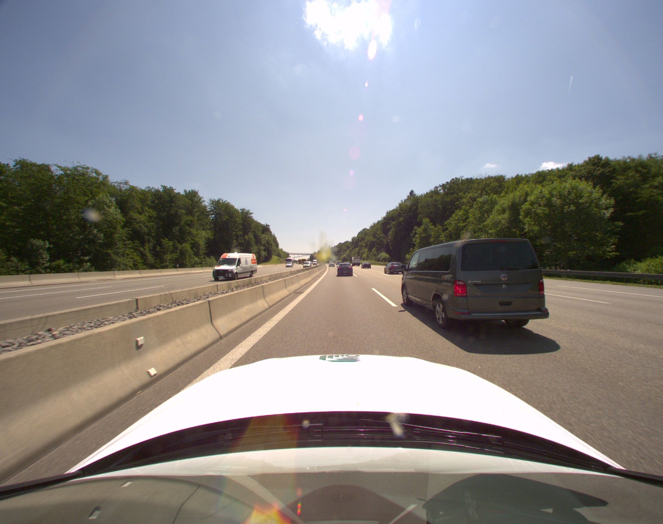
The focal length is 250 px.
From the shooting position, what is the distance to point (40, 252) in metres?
45.4

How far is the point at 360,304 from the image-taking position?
8.90 meters

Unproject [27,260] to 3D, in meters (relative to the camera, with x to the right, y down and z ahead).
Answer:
(-51.30, 0.00, 41.18)

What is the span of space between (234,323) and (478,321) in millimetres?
5015

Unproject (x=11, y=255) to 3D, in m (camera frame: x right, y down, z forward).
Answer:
(-54.71, -0.86, 41.83)

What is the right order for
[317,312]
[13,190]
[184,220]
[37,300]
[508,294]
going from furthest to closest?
[184,220]
[13,190]
[37,300]
[317,312]
[508,294]

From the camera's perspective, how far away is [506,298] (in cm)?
372

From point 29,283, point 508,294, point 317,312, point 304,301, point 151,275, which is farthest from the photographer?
point 151,275

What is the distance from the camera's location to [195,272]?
134 ft

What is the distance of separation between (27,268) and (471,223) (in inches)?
3066

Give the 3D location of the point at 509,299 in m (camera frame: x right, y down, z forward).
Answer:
(2.59, 0.58, 3.72)

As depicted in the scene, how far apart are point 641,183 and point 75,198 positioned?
92.2 metres

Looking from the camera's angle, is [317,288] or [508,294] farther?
[317,288]

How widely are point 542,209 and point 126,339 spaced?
33.7 m

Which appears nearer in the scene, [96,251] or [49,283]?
[49,283]

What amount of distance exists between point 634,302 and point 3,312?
2163 centimetres

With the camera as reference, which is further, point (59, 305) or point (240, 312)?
point (59, 305)

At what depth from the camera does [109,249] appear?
52.2m

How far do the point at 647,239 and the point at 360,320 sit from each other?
47977 millimetres

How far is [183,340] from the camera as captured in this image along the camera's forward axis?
4.05 meters

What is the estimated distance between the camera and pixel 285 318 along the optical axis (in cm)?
691

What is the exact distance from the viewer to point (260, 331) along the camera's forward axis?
5570 millimetres

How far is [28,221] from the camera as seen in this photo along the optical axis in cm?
4355
